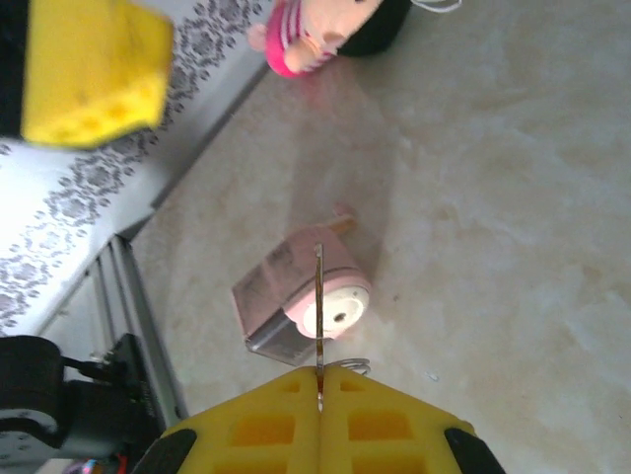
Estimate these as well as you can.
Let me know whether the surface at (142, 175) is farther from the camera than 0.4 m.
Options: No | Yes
Yes

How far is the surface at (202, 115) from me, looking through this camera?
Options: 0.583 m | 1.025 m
0.583 m

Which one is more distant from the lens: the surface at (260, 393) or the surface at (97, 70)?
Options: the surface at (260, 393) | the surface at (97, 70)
the surface at (97, 70)

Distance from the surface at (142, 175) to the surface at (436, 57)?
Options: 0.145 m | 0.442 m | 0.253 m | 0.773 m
0.442 m

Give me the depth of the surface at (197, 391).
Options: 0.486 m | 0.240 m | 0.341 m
0.341 m

